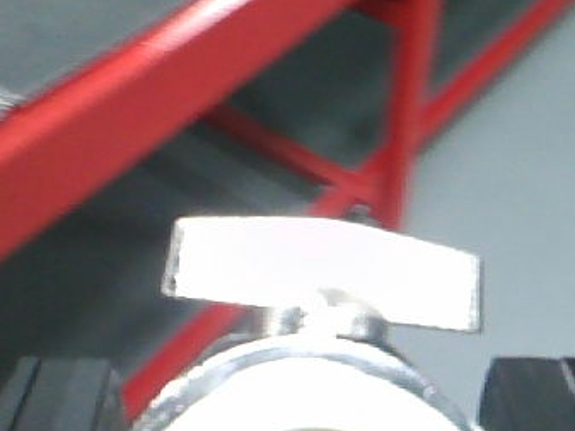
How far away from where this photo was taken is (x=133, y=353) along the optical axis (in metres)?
1.42

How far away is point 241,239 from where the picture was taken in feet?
0.57

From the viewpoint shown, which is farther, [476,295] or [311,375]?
[476,295]

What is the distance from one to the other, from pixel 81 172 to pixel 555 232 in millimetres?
1086

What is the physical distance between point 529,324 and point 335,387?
1.42 metres

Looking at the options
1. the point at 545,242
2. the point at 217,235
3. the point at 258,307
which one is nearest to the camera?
the point at 258,307

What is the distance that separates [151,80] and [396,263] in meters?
0.62

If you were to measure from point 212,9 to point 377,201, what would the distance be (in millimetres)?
569

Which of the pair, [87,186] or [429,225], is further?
[429,225]

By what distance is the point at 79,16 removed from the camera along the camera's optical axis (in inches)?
31.13

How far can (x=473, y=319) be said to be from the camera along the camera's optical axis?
0.602 ft

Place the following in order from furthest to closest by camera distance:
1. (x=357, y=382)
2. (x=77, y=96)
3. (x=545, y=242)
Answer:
(x=545, y=242)
(x=77, y=96)
(x=357, y=382)

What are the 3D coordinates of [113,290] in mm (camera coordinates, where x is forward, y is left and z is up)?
(1505, 305, -132)

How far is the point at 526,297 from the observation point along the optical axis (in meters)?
1.49

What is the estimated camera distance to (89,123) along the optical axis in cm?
73.2

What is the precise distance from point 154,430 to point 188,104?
705mm

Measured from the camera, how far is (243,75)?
32.10 inches

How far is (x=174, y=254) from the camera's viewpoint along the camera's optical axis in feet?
0.66

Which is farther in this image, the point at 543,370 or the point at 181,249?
the point at 181,249

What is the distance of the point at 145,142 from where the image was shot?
0.76 metres

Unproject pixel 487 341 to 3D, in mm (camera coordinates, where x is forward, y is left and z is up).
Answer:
(1420, -333, -211)

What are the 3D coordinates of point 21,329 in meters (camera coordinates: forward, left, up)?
(1.454, 0.448, -0.193)

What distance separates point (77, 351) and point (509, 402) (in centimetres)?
136.8
